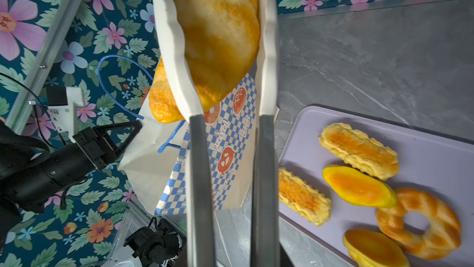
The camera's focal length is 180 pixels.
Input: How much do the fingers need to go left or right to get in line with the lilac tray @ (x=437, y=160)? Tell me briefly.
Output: 37.4 cm right.
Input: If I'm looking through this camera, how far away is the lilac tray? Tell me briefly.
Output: 32.5 cm or so.
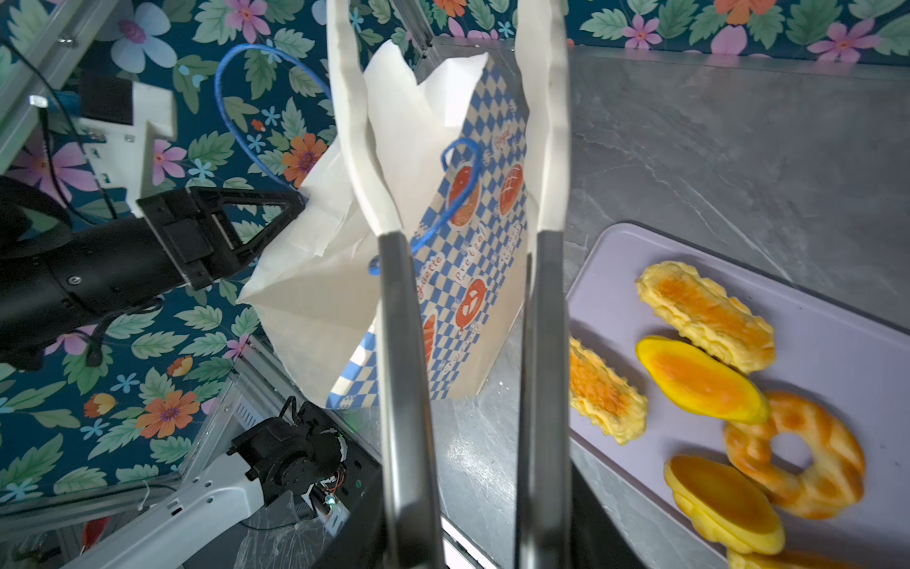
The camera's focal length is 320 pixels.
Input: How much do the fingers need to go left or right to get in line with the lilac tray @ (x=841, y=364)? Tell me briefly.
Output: 38.2 cm right.
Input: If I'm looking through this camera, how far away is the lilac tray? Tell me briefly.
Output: 33.0 cm or so.
